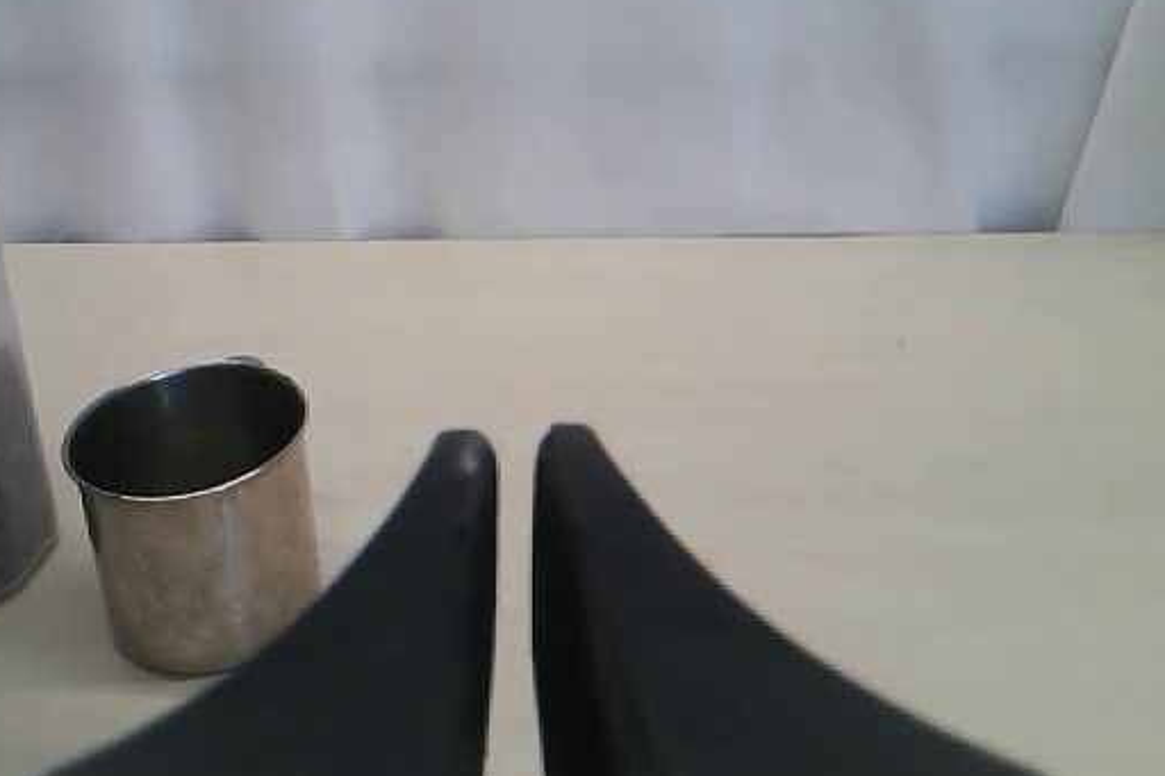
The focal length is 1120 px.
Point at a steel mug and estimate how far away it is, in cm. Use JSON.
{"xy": [187, 458], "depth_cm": 44.8}
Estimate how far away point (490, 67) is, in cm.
69.5
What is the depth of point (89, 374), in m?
0.604
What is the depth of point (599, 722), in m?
0.066
